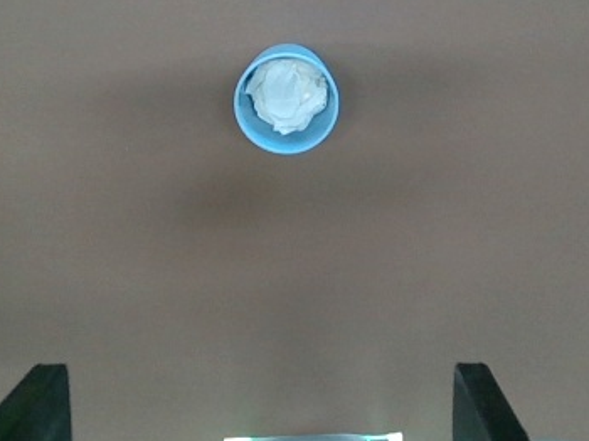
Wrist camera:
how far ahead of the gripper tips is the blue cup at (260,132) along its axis Approximately 36.5 cm.
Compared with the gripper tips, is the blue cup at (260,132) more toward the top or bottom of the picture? Top.
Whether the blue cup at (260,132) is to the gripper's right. Nope.
